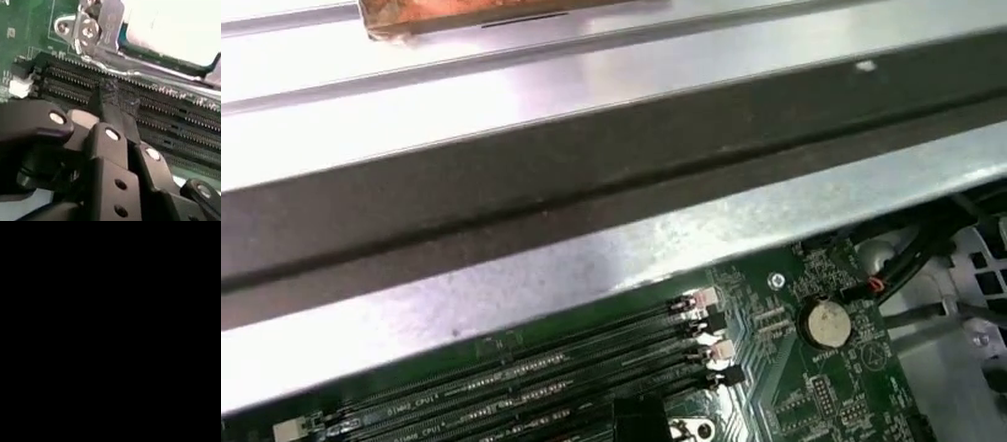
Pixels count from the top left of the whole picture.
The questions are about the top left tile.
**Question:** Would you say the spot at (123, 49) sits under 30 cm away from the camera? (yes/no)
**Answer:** yes

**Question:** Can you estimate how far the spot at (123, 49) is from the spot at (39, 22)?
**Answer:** 41 mm

